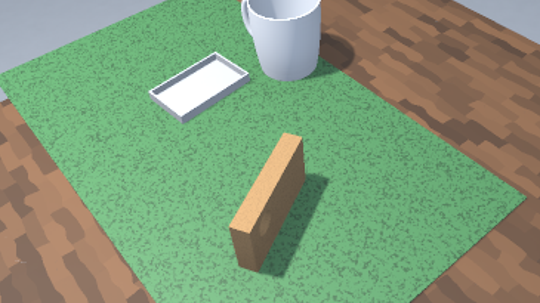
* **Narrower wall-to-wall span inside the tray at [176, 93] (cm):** 6.2
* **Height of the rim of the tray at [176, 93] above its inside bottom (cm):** 1.0
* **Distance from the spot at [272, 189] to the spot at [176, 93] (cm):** 25.4
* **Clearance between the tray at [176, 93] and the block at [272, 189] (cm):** 14.8
